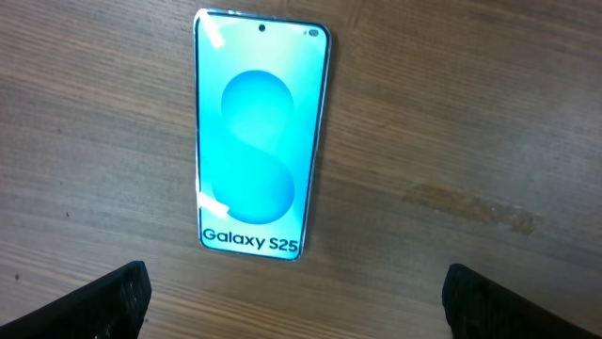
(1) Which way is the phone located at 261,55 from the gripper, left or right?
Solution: The phone located at 261,55? left.
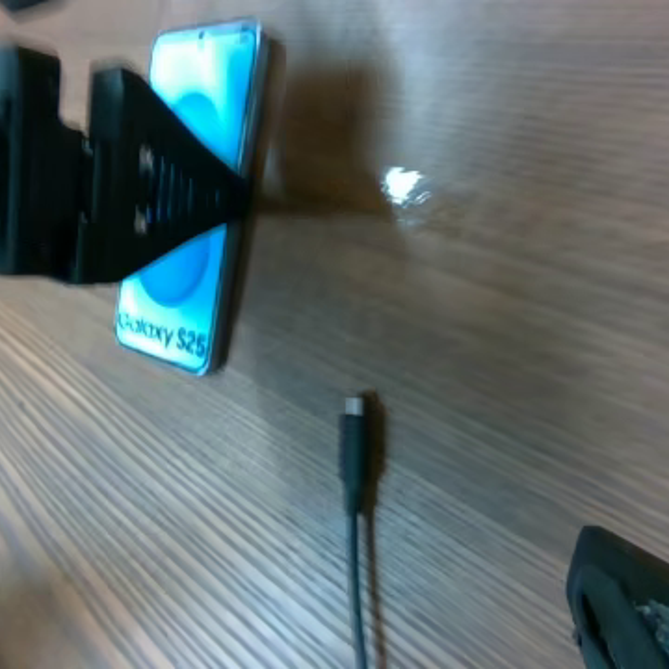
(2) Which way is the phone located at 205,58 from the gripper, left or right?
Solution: The phone located at 205,58? left.
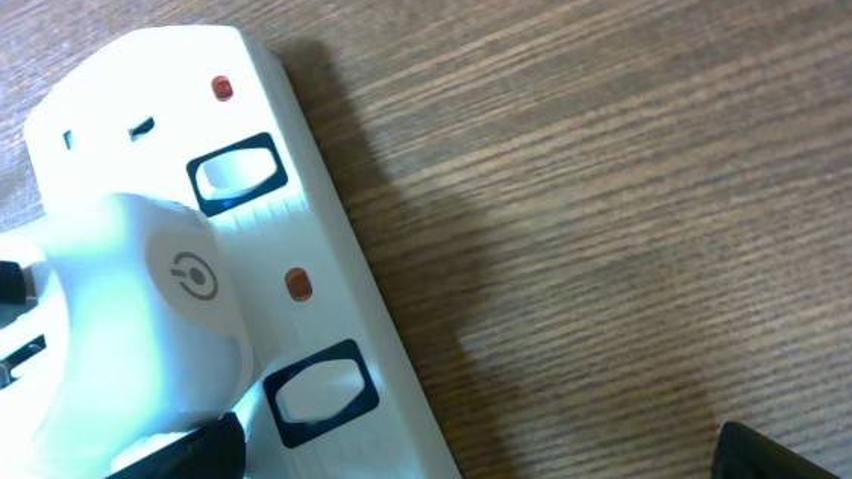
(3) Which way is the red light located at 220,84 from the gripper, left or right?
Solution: The red light located at 220,84? left.
